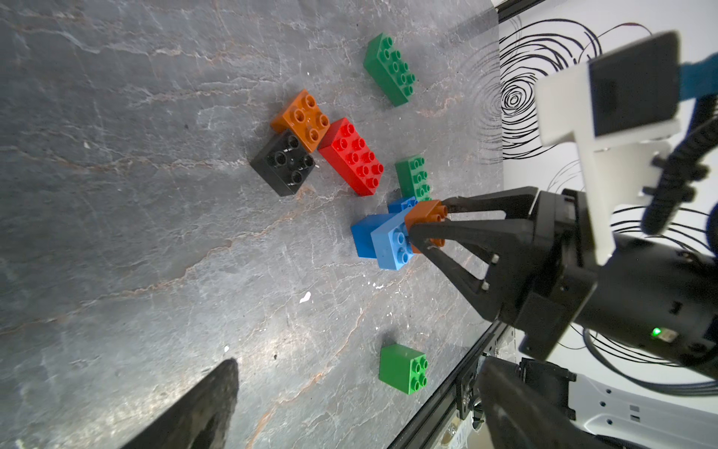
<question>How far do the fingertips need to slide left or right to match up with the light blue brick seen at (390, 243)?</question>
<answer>Laterally, the light blue brick seen at (390, 243) lies away from the gripper tips by 2.7 cm right.</answer>
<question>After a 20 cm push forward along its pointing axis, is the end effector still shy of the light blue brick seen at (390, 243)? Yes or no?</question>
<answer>No</answer>
